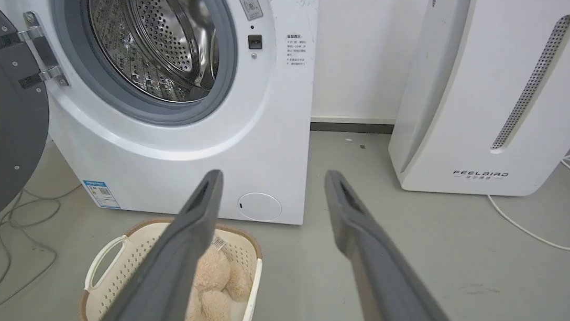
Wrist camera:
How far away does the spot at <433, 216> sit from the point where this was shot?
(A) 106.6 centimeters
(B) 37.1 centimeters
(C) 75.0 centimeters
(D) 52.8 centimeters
(C)

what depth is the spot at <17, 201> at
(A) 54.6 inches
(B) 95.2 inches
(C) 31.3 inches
(C)

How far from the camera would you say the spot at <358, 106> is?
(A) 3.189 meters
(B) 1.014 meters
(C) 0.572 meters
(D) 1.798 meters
(B)

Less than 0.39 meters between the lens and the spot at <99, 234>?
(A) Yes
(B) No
(B)

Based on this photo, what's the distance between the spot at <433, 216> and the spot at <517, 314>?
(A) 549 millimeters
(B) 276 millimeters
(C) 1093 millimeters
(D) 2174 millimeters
(B)

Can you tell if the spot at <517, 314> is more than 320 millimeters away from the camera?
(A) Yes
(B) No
(A)

